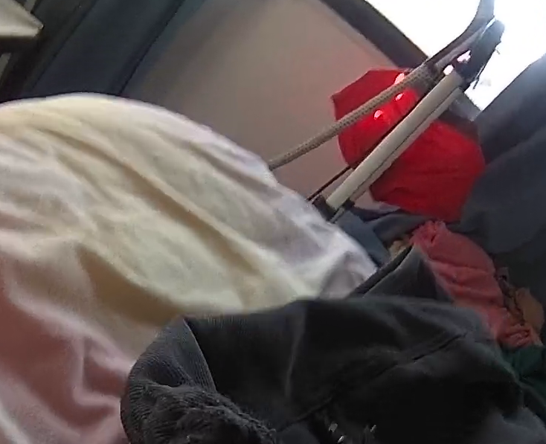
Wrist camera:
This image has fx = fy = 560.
Depth of the spot at pixel column 486, row 241 from the viewer? Use centimeters.
Approx. 166.8 centimeters
Depth of the spot at pixel column 420, row 237 from the viewer? Use centimeters.
Approx. 152.8 centimeters
Depth of the spot at pixel column 225, row 199 from the viewer? Use centimeters.
Approx. 43.3 centimeters
Depth of the spot at pixel column 431, row 9 from the viewer? Use centimeters.
Approx. 169.5 centimeters
Depth of the spot at pixel column 151, row 317 from the viewer? Use centimeters.
Approx. 28.8 centimeters
Depth of the spot at pixel column 61, row 127 from the viewer? Use centimeters.
Approx. 38.6 centimeters
Measure the straight-line distance from the spot at pixel column 420, row 237 to the spot at pixel column 225, row 199. Use centimeters.
Approx. 118.4 centimeters
What's the camera's distance to the spot at pixel column 18, row 166? Use centimeters.
Approx. 31.1 centimeters
